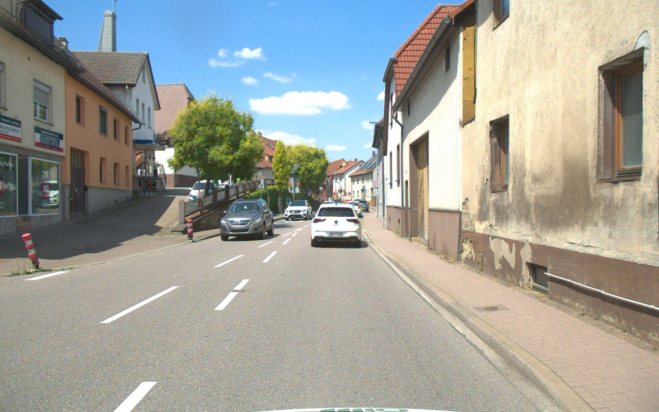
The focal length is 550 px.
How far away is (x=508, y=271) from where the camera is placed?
918 cm

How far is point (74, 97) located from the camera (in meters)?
25.8

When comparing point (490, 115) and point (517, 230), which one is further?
point (490, 115)

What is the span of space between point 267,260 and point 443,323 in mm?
8112

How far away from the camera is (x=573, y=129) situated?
6.90m

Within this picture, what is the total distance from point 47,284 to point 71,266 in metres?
3.02

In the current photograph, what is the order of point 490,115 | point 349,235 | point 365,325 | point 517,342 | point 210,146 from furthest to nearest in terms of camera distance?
point 210,146
point 349,235
point 490,115
point 365,325
point 517,342

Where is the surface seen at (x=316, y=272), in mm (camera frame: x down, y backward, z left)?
(1452, -12044, 389)

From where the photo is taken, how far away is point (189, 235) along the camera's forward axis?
2259cm

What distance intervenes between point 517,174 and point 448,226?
5053 mm

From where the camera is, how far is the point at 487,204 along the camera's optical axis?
10379mm

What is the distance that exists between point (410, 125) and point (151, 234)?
1272 cm

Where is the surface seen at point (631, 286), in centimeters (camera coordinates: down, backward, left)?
(81, -562, -301)

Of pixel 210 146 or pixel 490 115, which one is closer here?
pixel 490 115

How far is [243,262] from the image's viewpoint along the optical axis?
47.2ft

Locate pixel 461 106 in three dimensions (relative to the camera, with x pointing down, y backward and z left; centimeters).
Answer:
(-204, -1230, -280)

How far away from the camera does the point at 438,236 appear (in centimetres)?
1511

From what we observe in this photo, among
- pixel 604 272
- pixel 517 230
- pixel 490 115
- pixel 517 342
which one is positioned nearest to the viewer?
pixel 517 342

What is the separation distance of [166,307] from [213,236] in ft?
58.4

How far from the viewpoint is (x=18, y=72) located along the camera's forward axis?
20.2 metres

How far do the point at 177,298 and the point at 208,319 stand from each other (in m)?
1.68

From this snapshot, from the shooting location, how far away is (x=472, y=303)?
782 centimetres

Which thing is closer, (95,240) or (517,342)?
(517,342)
